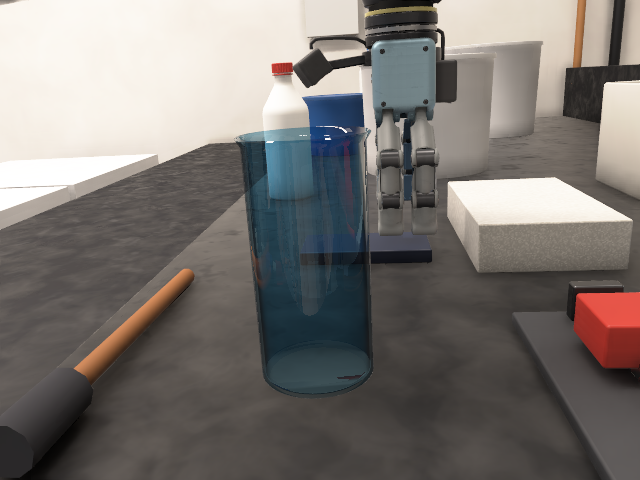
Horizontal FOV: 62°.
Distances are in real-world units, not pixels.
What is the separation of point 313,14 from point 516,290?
179.8 cm

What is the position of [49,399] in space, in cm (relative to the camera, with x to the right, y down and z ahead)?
(-15.0, 8.9, 29.6)

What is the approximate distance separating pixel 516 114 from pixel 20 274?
1.313 metres

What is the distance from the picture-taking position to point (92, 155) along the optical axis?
2316 mm

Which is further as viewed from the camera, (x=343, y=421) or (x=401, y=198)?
(x=401, y=198)

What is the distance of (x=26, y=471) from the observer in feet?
0.899

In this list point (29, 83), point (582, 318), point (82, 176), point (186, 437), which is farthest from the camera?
point (29, 83)

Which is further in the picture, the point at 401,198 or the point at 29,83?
the point at 29,83

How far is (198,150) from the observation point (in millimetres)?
2031

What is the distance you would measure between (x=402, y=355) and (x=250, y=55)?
1967mm

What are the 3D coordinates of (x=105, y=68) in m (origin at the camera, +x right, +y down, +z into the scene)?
(-0.886, -0.709, 2.201)

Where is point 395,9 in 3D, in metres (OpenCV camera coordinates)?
(0.062, -0.189, 0.438)

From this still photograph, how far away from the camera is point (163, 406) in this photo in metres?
0.335

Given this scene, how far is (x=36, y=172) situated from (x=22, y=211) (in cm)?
57.0

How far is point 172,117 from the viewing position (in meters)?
2.235

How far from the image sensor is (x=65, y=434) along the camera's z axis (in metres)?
0.313

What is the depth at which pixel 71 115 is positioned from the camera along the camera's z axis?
89.47 inches

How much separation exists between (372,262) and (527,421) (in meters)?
0.284

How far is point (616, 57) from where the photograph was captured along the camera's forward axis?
1.978 metres

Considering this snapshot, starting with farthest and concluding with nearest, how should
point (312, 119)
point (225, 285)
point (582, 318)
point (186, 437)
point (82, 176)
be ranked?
point (82, 176)
point (312, 119)
point (225, 285)
point (582, 318)
point (186, 437)

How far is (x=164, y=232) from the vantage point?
898 mm

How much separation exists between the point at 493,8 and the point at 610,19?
1.411 feet

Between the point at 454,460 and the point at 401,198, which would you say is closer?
the point at 454,460
